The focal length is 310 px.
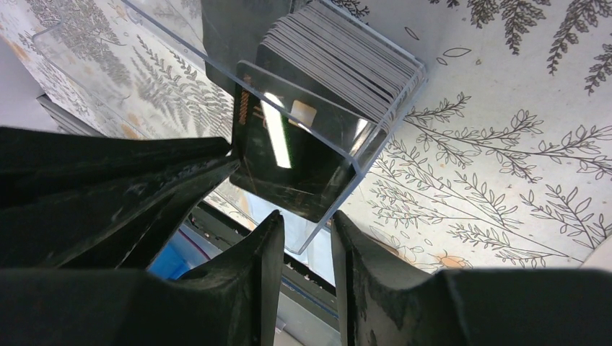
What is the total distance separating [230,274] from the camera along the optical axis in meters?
0.073

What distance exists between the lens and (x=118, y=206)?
3.60 inches

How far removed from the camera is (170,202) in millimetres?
121

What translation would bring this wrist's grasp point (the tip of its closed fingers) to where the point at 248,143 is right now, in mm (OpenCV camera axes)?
(-24, -32, -19)

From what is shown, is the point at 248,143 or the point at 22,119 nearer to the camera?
the point at 248,143

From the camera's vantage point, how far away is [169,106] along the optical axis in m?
0.283

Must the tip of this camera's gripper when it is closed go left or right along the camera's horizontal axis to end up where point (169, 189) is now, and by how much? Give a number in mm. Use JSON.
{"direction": "left", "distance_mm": 47}

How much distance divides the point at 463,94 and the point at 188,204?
12.1 centimetres

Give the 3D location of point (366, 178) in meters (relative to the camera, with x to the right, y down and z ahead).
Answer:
(0.035, 0.001, 0.191)

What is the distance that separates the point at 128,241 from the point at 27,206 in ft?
0.133

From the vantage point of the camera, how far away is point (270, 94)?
0.106 metres

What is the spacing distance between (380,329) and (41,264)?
7.6 centimetres

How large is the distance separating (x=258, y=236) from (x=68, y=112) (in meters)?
0.606

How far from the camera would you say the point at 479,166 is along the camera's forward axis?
5.53 inches

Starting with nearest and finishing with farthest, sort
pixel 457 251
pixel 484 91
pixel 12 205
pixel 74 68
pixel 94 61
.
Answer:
pixel 12 205
pixel 484 91
pixel 457 251
pixel 94 61
pixel 74 68

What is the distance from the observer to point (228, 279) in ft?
0.225

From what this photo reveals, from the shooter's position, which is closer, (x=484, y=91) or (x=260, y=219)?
(x=484, y=91)

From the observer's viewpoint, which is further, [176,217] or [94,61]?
[94,61]

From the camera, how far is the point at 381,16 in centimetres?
12.1

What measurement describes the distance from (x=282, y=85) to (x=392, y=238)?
0.152 m

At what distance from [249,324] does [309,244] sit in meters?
0.230

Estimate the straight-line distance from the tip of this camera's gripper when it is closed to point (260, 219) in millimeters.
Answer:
194

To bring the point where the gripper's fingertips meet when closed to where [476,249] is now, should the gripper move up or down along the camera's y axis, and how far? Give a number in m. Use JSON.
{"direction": "down", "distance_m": 0.024}

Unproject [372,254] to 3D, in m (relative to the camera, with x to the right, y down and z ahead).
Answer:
(0.018, 0.022, 0.089)

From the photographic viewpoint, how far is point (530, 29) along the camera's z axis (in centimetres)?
9.7

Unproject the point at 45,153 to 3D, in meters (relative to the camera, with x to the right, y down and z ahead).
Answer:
(-0.074, -0.006, 0.086)

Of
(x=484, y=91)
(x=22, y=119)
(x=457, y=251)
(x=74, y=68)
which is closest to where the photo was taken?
(x=484, y=91)
